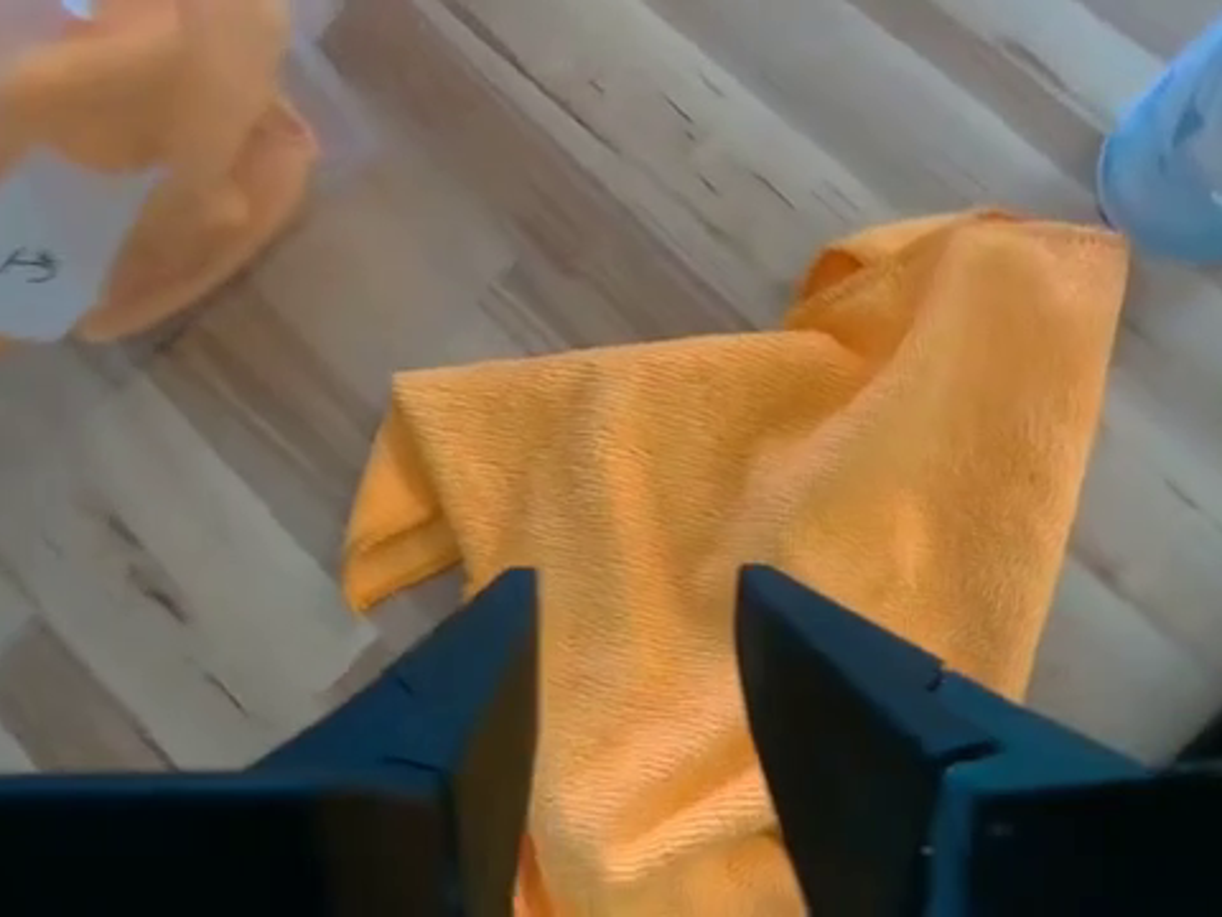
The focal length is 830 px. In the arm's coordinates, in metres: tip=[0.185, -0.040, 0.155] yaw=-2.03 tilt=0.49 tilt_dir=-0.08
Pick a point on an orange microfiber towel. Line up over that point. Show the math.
Orange microfiber towel: pixel (846, 447)
Where the gripper would land: (697, 566)
Offset right in the picture ≈ 0.044 m
Offset up in the picture ≈ 0.035 m
Picture right, in the arm's axes = (cos(yaw), sin(yaw)) = (cos(-2.03), sin(-2.03)) = (-0.443, -0.896)
Picture up, in the arm's axes = (-sin(yaw), cos(yaw)) = (0.896, -0.443)
Move = offset right × picture right + offset up × picture up = 0.044 × (-0.443, -0.896) + 0.035 × (0.896, -0.443) = (0.012, -0.055) m
Target = tip + move = (0.185, -0.040) + (0.012, -0.055) = (0.197, -0.095) m
Length of the move = √(0.012² + (-0.055)²) = 0.056 m
Already lined up (within 0.02 m)? 0.056 ≥ 0.02, so no
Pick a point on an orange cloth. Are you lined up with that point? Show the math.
Orange cloth: pixel (143, 92)
Where the gripper would land: (697, 566)
Offset right in the picture ≈ -0.132 m
Offset up in the picture ≈ 0.120 m
Picture right, in the arm's axes = (cos(yaw), sin(yaw)) = (cos(-2.03), sin(-2.03)) = (-0.443, -0.896)
Picture up, in the arm's axes = (-sin(yaw), cos(yaw)) = (0.896, -0.443)
Move = offset right × picture right + offset up × picture up = -0.132 × (-0.443, -0.896) + 0.120 × (0.896, -0.443) = (0.166, 0.065) m
Target = tip + move = (0.185, -0.040) + (0.166, 0.065) = (0.351, 0.025) m
Length of the move = √(0.166² + 0.065²) = 0.178 m
Lined up (within 0.02 m)? 0.178 ≥ 0.02, so no
